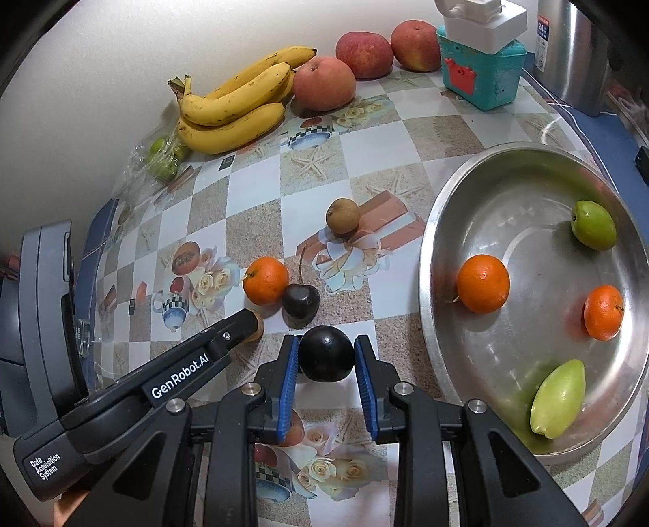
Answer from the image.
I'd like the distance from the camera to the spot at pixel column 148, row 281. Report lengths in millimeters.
281 millimeters

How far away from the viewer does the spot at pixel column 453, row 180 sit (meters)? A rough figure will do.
0.14 meters

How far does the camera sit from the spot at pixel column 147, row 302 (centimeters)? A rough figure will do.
27 centimeters

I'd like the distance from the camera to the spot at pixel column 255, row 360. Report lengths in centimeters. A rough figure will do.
20 centimeters

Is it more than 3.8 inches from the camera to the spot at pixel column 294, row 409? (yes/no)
yes

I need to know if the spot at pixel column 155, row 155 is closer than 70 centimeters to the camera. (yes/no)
yes

